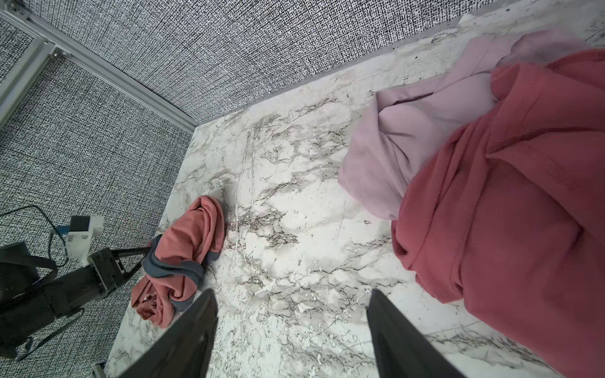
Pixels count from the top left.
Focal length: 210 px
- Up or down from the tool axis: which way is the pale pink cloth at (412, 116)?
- Up
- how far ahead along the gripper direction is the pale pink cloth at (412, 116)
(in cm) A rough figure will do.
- About 19 cm
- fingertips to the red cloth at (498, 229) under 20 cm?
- Yes
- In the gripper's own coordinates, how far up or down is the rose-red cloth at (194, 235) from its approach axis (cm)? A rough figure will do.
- Down: 19 cm
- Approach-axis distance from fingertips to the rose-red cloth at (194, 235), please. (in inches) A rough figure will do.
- About 11 in
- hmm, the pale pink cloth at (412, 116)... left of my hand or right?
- Right
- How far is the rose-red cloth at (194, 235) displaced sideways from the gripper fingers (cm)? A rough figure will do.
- Left: 20 cm
